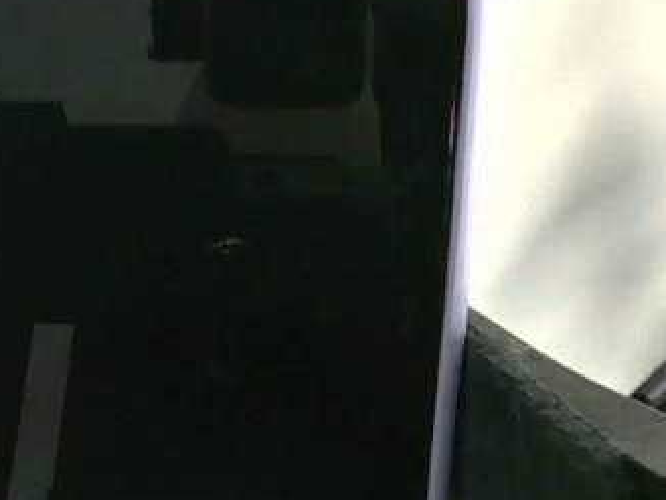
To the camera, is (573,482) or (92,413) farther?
(92,413)

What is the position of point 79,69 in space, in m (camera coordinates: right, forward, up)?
(-0.032, 0.108, 0.023)

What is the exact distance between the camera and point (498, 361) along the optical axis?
11.4 centimetres

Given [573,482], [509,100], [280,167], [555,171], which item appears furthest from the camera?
[555,171]

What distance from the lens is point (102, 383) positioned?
11.6cm

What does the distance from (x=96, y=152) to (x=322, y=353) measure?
40 mm

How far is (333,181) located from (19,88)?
4.2cm

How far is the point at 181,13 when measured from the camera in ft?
0.350

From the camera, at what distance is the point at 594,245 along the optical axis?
0.458 m

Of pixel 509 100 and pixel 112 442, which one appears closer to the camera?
pixel 112 442

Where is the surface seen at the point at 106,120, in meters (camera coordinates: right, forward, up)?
(-0.029, 0.109, 0.016)

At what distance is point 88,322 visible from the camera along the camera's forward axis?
11.4 cm

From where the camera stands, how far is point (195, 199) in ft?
0.365

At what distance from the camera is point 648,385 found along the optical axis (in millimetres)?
519

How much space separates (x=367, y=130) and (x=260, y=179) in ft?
0.049

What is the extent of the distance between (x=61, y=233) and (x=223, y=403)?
31 mm

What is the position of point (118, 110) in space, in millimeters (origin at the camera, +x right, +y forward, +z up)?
(-27, 109, 18)

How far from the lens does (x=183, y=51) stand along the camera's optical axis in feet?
0.353

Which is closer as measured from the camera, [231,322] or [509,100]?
[231,322]

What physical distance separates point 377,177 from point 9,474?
0.064m

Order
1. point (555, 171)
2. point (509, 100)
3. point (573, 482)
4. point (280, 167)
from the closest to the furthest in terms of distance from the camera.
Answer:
point (573, 482) → point (280, 167) → point (509, 100) → point (555, 171)

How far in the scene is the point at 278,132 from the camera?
0.111m

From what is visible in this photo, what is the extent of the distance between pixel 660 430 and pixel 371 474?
41mm
